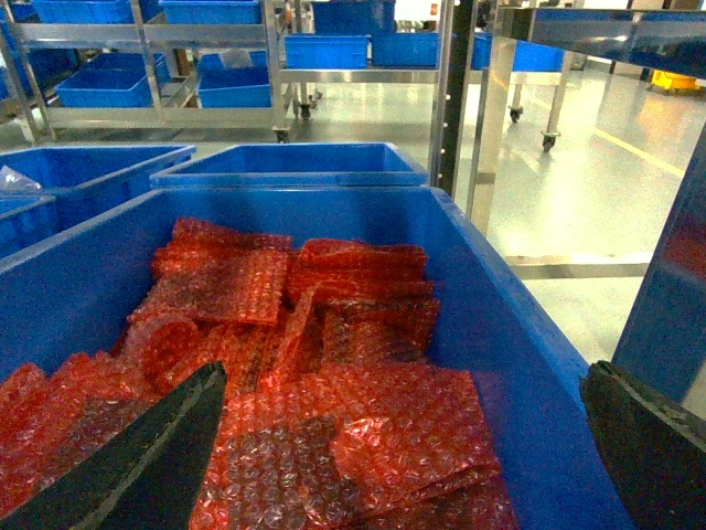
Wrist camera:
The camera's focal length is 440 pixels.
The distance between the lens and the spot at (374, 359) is 37.2 cm.
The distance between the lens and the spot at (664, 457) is 7.7 cm.
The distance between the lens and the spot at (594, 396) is 9.6 cm.
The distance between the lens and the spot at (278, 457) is 23.9 cm.
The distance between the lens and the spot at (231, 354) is 34.5 cm.
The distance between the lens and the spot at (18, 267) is 30.2 cm.
